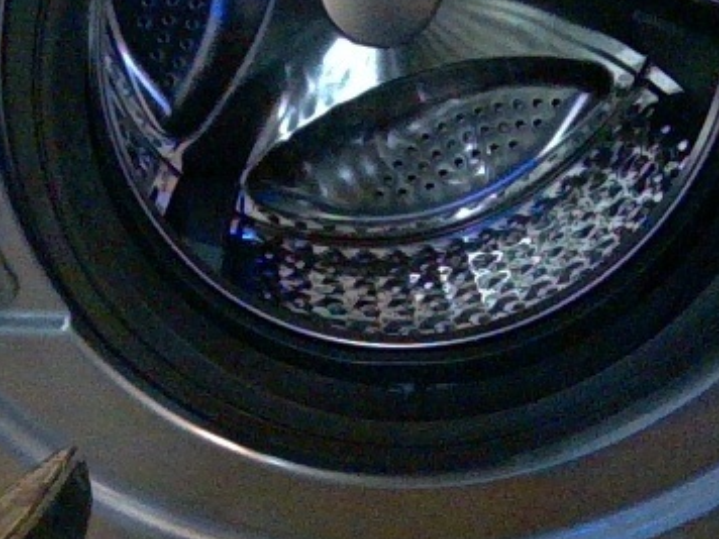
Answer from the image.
depth of the drum near (x=437, y=176)
I need it in cm. A rough figure will do. Use a full sentence.
Answer:
The z-distance from the camera to the drum near (x=437, y=176) is 80 cm.
depth of point (x=29, y=330)
I need it in cm. A rough figure will do. Use a full sentence.
Answer:
The z-distance from the camera to point (x=29, y=330) is 37 cm.
depth of the machine near (x=376, y=529)
I need it in cm. A rough figure will do. Use a full sentence.
Answer:
The z-distance from the camera to the machine near (x=376, y=529) is 45 cm.
depth of point (x=108, y=293)
I need it in cm. A rough figure will do. Use a full sentence.
Answer:
The z-distance from the camera to point (x=108, y=293) is 38 cm.
depth of point (x=495, y=372)
I need it in cm. A rough figure will do. Use a full sentence.
Answer:
The z-distance from the camera to point (x=495, y=372) is 47 cm.
depth of point (x=627, y=439)
I need it in cm. A rough figure will do. Use a full sentence.
Answer:
The z-distance from the camera to point (x=627, y=439) is 43 cm.
How much more depth does point (x=217, y=208) have than point (x=364, y=525), in cm? A rough figure will do. Use a full sentence.
Answer:
Measured from the camera, point (x=217, y=208) sits behind point (x=364, y=525) by 32 cm.
